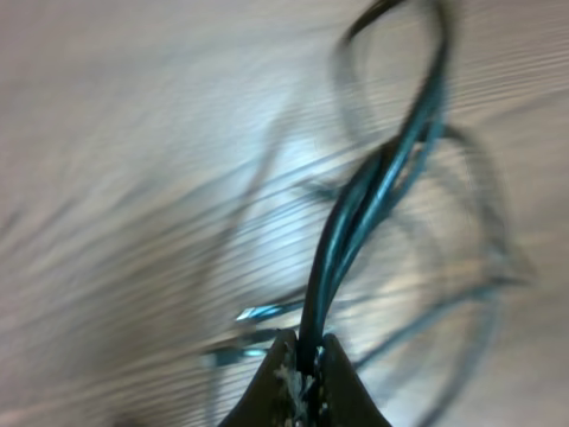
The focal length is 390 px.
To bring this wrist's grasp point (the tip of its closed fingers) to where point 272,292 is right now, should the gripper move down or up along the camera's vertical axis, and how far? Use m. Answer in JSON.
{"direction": "down", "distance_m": 0.025}

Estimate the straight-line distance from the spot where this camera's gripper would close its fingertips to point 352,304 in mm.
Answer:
214

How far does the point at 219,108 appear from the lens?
0.954 feet

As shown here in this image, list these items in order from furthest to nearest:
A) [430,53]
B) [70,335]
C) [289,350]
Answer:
1. [430,53]
2. [70,335]
3. [289,350]

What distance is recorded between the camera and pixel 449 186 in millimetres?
316

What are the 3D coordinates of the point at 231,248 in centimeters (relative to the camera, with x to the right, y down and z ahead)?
(-3.8, 2.6, 28.9)

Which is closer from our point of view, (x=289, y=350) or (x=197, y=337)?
(x=289, y=350)

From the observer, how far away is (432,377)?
0.308m

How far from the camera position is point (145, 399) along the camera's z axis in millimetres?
276

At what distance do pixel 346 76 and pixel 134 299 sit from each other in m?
0.232

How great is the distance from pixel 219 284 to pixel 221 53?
0.562ft

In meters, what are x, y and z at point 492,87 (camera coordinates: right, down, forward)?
(0.184, -0.112, 0.326)

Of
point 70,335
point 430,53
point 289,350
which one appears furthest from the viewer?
point 430,53

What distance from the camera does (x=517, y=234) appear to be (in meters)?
0.324

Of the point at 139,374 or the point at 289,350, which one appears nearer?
the point at 289,350

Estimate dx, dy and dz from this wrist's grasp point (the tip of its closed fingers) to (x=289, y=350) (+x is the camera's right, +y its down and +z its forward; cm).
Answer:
(-0.5, -0.5, -1.5)

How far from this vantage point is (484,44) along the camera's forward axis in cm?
32.6

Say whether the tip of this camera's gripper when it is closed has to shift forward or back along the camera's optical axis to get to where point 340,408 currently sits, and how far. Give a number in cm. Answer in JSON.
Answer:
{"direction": "back", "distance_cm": 3.7}

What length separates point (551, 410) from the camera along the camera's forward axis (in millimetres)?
324

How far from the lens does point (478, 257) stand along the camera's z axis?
0.318 metres

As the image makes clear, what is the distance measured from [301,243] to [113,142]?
0.501ft

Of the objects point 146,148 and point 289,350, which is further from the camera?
point 146,148

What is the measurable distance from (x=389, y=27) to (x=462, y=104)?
0.297 feet

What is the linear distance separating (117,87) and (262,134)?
0.349ft

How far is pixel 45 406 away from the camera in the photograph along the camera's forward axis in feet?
0.877

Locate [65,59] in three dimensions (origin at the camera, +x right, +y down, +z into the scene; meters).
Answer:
(-0.151, -0.106, 0.277)

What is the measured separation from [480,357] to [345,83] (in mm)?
256
